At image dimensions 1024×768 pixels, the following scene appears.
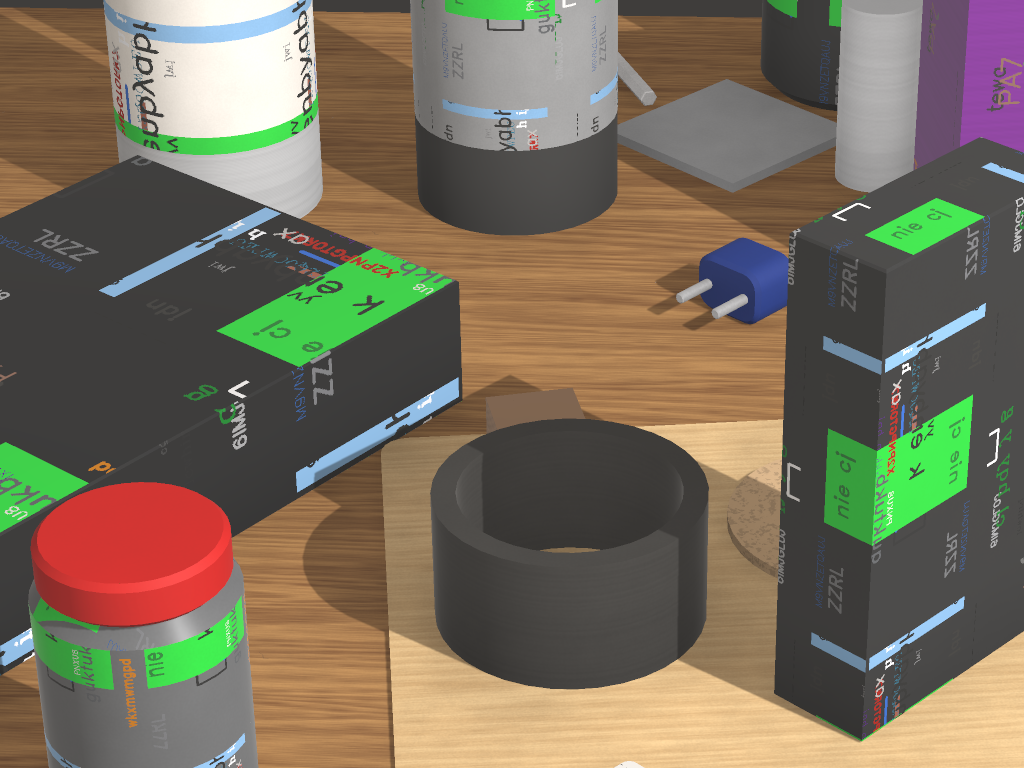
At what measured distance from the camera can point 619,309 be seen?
1169 millimetres

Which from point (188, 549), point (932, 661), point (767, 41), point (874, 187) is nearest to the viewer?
point (188, 549)

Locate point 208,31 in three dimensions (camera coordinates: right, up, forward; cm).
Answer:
(-12.5, 14.5, 118.1)

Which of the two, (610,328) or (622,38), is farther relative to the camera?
(622,38)

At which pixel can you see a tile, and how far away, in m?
(729, 135), 1.299 m

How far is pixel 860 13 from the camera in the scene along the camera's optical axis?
3.996 feet

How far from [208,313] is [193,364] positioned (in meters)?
0.04

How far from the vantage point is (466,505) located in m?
0.98

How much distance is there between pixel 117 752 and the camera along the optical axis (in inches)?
32.95

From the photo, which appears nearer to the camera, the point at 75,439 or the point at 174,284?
the point at 75,439

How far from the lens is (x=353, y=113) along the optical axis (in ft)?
4.39

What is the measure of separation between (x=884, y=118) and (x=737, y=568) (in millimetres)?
308

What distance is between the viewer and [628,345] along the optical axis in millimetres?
1143

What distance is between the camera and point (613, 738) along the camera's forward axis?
36.15 inches

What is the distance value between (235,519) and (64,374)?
0.08 meters

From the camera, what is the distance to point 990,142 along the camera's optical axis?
0.90 metres

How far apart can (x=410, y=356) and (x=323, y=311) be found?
0.04m

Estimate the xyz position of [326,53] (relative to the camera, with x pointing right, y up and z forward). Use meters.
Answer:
(-0.090, 0.161, 1.399)
